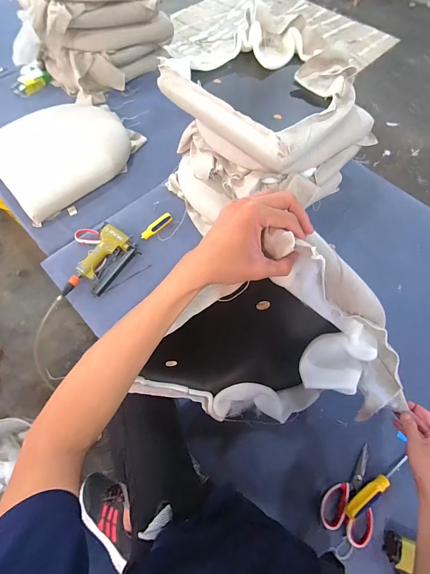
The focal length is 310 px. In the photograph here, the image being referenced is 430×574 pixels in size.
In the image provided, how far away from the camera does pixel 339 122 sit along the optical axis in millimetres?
841

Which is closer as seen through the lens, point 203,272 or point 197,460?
point 203,272

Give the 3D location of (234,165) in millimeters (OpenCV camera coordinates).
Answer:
(58, -358, 898)

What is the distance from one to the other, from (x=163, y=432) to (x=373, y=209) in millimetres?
923

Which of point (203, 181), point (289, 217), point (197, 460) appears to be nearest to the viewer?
point (289, 217)

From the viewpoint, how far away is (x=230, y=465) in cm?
66.7

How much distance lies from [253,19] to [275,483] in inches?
47.63

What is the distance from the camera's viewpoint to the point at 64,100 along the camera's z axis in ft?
4.328

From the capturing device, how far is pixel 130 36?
1.226m

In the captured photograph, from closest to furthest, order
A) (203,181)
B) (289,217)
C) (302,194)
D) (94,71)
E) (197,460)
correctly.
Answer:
(289,217)
(197,460)
(302,194)
(203,181)
(94,71)

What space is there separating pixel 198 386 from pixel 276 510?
0.294 metres

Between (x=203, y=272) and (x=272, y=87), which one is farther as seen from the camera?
(x=272, y=87)

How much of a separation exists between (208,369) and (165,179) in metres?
0.700

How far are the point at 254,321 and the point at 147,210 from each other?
1.781ft

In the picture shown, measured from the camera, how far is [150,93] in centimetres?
129.3

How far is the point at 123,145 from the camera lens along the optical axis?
1099 mm

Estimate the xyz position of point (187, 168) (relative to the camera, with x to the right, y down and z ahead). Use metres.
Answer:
(-0.091, -0.387, 0.999)

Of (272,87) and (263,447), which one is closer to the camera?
(263,447)

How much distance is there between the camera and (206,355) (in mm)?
692

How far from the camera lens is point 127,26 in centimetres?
118.5

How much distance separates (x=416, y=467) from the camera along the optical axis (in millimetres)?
493

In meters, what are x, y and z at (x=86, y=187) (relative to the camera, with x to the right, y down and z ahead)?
(-0.439, -0.338, 1.042)

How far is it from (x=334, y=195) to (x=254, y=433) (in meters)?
0.808
